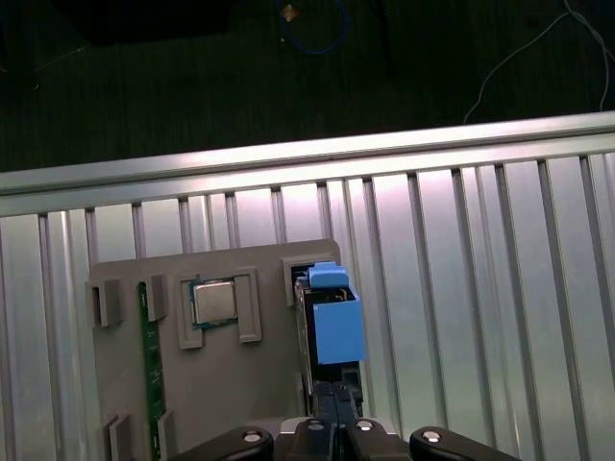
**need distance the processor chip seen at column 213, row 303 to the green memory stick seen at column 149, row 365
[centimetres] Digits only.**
6.5

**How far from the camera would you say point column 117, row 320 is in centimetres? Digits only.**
29.7

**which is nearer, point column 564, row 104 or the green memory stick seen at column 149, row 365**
green memory stick seen at column 149, row 365

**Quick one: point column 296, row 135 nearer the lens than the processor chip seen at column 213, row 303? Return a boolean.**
False

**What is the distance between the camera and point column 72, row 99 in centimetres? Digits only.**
110.9

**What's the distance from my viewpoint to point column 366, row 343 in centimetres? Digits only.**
31.8

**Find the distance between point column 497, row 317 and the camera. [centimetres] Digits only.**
32.4

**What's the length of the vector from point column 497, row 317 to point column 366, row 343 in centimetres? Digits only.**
11.5

